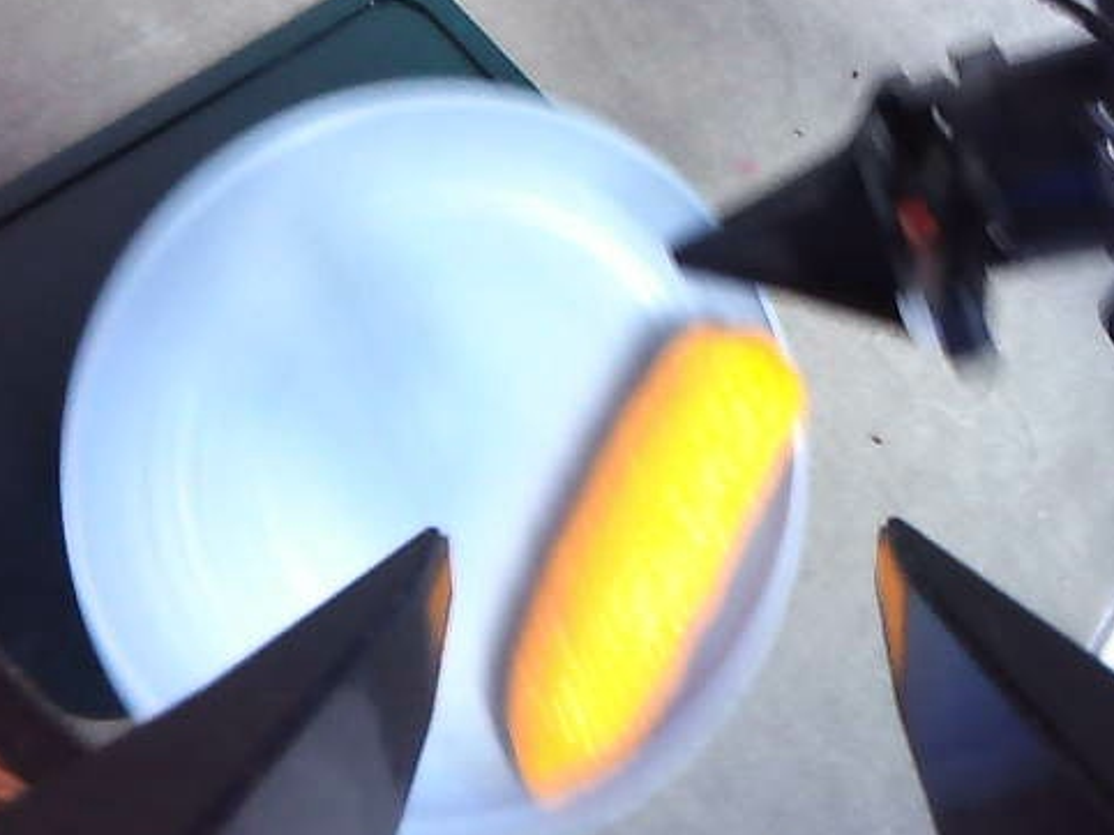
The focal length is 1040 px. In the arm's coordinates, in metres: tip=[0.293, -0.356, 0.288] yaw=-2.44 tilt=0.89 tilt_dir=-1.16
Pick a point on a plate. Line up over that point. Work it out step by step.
Plate: at (330, 416)
Where the gripper would land: (415, 744)
Gap right in the image ≈ -0.041 m
Gap up in the image ≈ 0.085 m
Image right, in the arm's axes = (cos(yaw), sin(yaw)) = (cos(-2.44), sin(-2.44)) = (-0.764, -0.645)
Image up, in the arm's axes = (-sin(yaw), cos(yaw)) = (0.645, -0.764)
Move = gap right × image right + gap up × image up = -0.041 × (-0.764, -0.645) + 0.085 × (0.645, -0.764) = (0.086, -0.038) m
Goal = tip + move = (0.293, -0.356) + (0.086, -0.038) = (0.379, -0.394) m
Length of the move = √(0.086² + (-0.038)²) = 0.094 m
Lined up before moving (within 0.02 m)? 0.094 ≥ 0.02, so no
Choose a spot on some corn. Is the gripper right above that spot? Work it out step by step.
Corn: at (651, 554)
Where the gripper would land: (415, 744)
Gap right in the image ≈ 0.054 m
Gap up in the image ≈ 0.046 m
Image right, in the arm's axes = (cos(yaw), sin(yaw)) = (cos(-2.44), sin(-2.44)) = (-0.764, -0.645)
Image up, in the arm's axes = (-sin(yaw), cos(yaw)) = (0.645, -0.764)
Move = gap right × image right + gap up × image up = 0.054 × (-0.764, -0.645) + 0.046 × (0.645, -0.764) = (-0.012, -0.070) m
Goal = tip + move = (0.293, -0.356) + (-0.012, -0.070) = (0.281, -0.426) m
Length of the move = √((-0.012)² + (-0.070)²) = 0.071 m
Lined up (within 0.02 m)? 0.071 ≥ 0.02, so no
